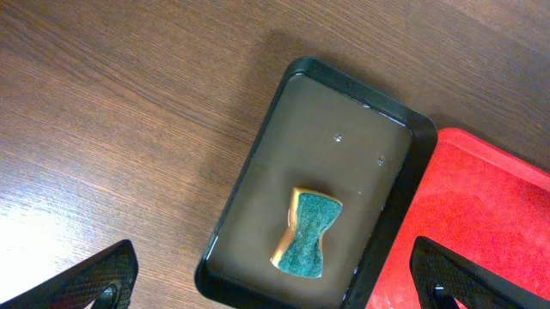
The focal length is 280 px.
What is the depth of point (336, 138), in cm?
33.4
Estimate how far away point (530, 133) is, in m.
0.379
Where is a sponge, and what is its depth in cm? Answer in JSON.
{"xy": [315, 207], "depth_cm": 30.4}
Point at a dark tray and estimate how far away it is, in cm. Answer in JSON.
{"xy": [228, 292], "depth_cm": 30.6}
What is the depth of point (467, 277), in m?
0.068
